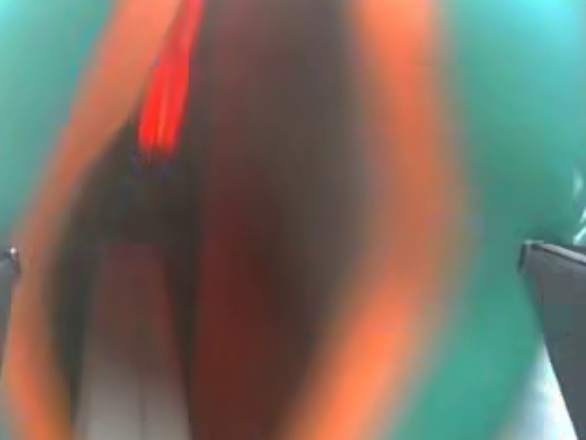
Question: Any idea how far the surface at (43, 159) is from the surface at (457, 154), in cm? Leave out the unit.
Answer: 5.7

Question: Any idea how far the surface at (511, 237) is from the surface at (485, 93), in cm? Leave out the unit.
Answer: 2.1

Question: Any idea how far the surface at (400, 331) is from the surface at (2, 163), in cm? Leave out the unit.
Answer: 6.0

Question: What is the depth value of the surface at (2, 163), in cm? Leave out the unit.
Answer: 9.4

Question: Report the depth value at the surface at (43, 159). Measure in cm. Leave out the unit.
Answer: 9.7

Question: What's the distance to the surface at (511, 237) from the camera position, in cm? Leave out the unit.
Answer: 10.7

Question: Checking: how far is the surface at (457, 154) from my camera right now, in cm? Leave out the unit.
Answer: 10.4

Question: Camera distance of the surface at (485, 93), in cm? Leave out the unit.
Answer: 10.3

